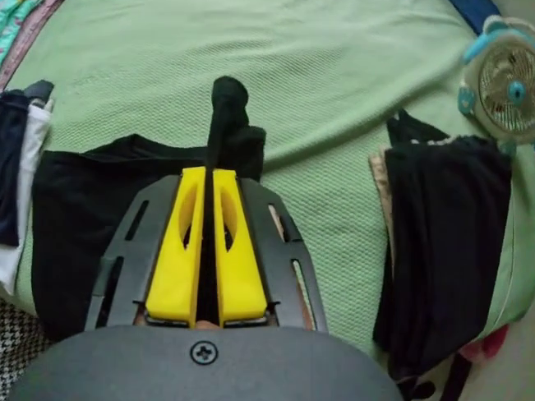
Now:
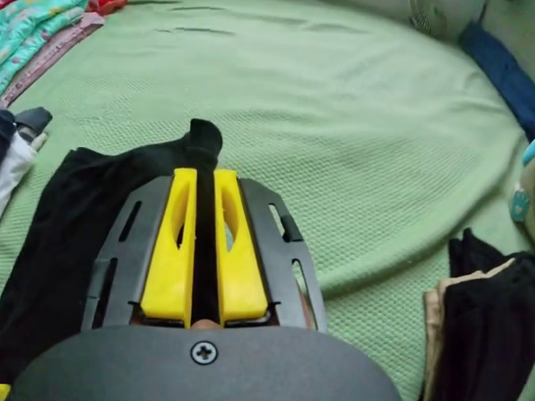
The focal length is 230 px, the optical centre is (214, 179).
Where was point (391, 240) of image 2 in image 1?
[333, 120]
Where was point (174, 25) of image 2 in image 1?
out of view
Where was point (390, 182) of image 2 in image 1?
[331, 81]
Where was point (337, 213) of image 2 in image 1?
[289, 106]
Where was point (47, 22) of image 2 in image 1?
[17, 10]
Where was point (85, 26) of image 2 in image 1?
[50, 4]
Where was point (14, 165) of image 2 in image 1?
[36, 128]
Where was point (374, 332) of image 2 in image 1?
[330, 185]
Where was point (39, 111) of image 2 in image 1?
[42, 83]
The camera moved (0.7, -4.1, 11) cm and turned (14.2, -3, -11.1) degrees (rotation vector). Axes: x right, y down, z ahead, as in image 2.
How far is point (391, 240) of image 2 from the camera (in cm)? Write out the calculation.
Same point in image 1: (333, 120)
Lens distortion: too large to triangulate
Depth ≈ 21.0 cm
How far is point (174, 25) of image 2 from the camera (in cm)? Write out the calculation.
Same point in image 1: out of view, so can't triangulate
Depth ≈ 56.2 cm
